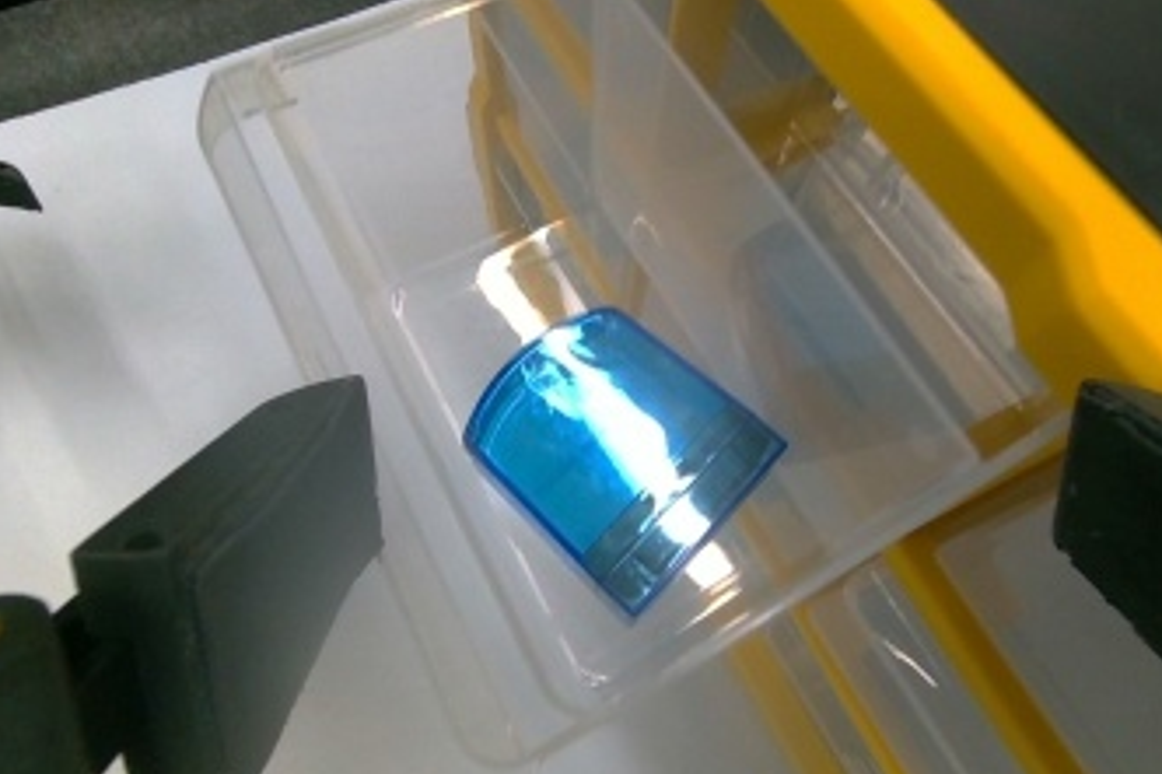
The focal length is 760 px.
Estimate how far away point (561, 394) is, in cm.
17.1
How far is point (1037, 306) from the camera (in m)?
0.105
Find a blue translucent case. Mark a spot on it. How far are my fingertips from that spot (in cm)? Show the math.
Where the fingertips would meet: at (706, 404), depth: about 11.2 cm
Blue translucent case: at (607, 436), depth: about 16.8 cm
Ahead = object depth - fingertip depth = 16.8 - 11.2 = 5.6 cm
Right of the fingertips: about -1.7 cm
Down from the fingertips: about 1.0 cm
Distance = sqrt(ahead^2 + right^2 + down^2) = sqrt(5.6^2 + (-1.7)^2 + 1.0^2) = 5.9 cm
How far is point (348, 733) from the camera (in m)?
0.343
